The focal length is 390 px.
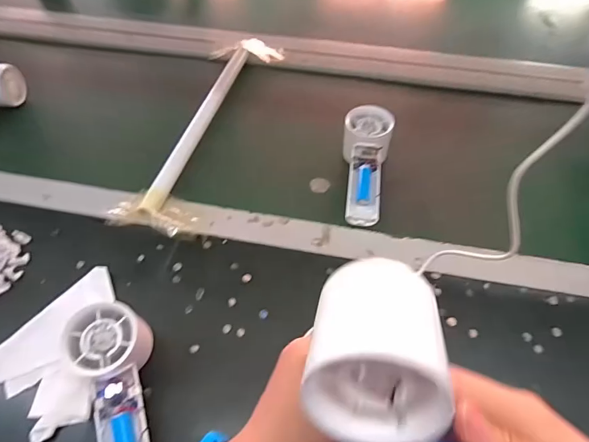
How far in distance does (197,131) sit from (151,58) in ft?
0.864

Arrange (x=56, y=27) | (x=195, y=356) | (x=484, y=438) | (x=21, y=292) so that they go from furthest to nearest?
(x=56, y=27) → (x=21, y=292) → (x=195, y=356) → (x=484, y=438)

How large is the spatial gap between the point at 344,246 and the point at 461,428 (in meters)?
0.259

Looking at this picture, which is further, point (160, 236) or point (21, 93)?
point (21, 93)

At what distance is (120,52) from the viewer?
0.677m

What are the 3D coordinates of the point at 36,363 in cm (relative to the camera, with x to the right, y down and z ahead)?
(-23.2, 12.8, 36.5)

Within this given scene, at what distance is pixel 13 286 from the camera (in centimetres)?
40.7

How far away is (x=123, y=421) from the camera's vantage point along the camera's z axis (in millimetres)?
308

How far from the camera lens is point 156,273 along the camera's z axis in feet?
1.347

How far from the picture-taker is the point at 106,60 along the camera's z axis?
2.178 feet

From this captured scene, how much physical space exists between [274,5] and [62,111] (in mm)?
1037

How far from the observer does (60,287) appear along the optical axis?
1.311 feet

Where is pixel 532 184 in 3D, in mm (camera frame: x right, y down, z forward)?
(297, -45, 476)

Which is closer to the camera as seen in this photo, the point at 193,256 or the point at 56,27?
the point at 193,256

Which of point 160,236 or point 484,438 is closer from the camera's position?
point 484,438

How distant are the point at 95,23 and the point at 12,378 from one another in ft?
2.560

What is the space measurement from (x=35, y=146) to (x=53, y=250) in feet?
0.770

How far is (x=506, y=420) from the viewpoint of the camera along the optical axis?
0.564 feet

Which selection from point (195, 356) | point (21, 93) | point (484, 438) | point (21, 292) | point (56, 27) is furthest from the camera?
point (56, 27)

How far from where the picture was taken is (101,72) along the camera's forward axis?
651 mm

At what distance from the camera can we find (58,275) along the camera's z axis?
0.410 metres

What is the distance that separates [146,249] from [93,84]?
1.199 feet

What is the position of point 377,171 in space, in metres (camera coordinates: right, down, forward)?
(0.097, -0.057, 0.453)
